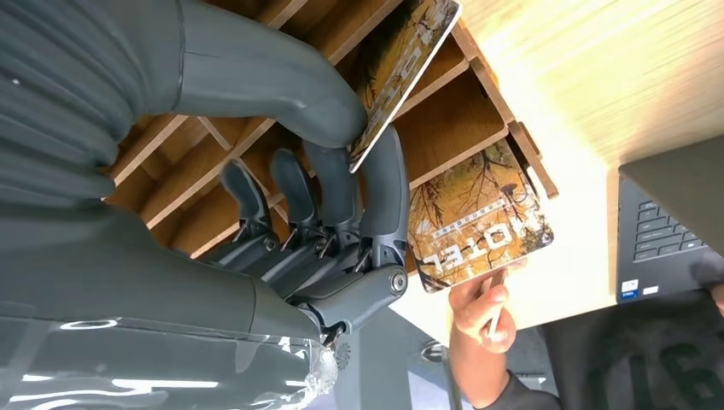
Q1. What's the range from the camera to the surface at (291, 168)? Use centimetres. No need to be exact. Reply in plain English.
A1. The surface at (291, 168) sits about 18cm away.

